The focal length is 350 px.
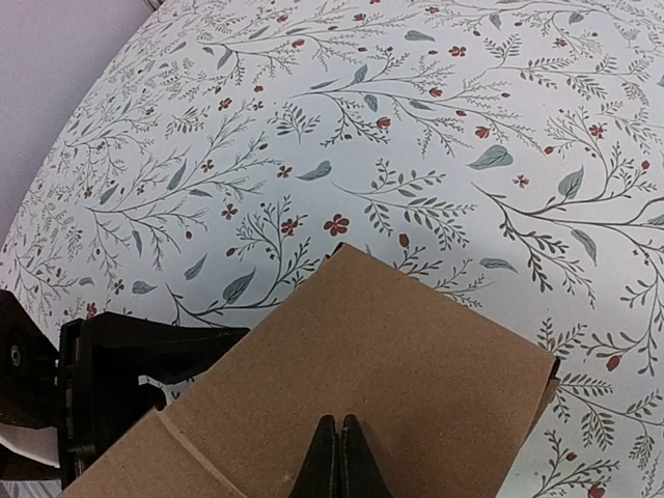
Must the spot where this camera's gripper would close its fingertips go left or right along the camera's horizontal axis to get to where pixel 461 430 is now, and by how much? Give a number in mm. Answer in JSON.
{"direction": "right", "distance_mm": 37}

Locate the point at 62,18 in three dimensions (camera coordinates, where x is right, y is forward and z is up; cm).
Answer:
(-50.5, 42.6, 42.6)

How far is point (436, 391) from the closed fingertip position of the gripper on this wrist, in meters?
0.03

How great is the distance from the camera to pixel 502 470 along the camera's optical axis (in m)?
0.08

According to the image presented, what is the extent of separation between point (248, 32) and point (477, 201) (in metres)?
0.36

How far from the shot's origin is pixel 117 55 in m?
0.52

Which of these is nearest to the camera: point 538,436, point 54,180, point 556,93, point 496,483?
point 496,483

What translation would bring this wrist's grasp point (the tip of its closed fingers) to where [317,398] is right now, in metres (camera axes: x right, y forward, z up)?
(-0.006, 0.011, 0.005)

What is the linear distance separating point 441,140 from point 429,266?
9.8 centimetres

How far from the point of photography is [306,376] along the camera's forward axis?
10.9 centimetres

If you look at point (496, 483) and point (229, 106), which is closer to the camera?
point (496, 483)

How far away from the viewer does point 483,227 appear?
21.4cm

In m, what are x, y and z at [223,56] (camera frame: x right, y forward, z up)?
(-0.135, 0.378, 0.234)

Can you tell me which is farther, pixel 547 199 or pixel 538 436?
pixel 547 199

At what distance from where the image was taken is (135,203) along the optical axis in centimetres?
32.1

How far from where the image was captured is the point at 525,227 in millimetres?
206

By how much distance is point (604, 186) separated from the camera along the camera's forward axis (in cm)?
19.7

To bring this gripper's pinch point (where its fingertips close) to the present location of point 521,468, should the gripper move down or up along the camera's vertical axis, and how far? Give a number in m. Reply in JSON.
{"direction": "down", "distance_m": 0.073}

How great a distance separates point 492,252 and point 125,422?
225mm

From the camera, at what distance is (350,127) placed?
275mm

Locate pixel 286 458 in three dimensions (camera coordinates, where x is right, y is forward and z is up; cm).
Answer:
(-1.4, 9.4, -6.4)

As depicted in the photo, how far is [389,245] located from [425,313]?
113 millimetres

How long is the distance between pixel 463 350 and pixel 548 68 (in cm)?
27.6

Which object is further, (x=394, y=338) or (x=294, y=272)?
(x=294, y=272)

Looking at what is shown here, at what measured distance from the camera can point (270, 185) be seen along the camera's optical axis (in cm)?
27.5

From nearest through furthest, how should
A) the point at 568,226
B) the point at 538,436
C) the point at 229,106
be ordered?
the point at 538,436, the point at 568,226, the point at 229,106

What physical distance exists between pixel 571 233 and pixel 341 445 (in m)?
0.20
